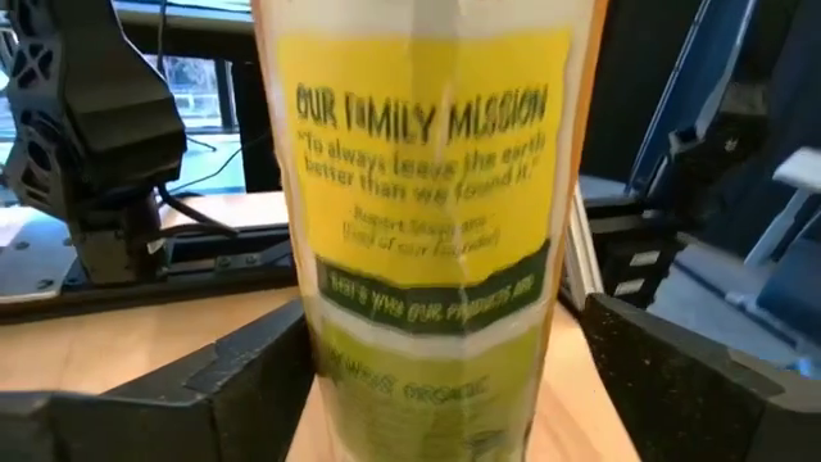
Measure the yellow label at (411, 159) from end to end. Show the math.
Real span ≈ 4.3 cm
Edges: (295, 161), (555, 157)
Span in pixels = √((555 − 295)² + (161 − 157)²) = 260 px
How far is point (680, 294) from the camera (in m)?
1.872
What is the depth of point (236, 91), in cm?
69.8
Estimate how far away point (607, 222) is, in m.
0.489
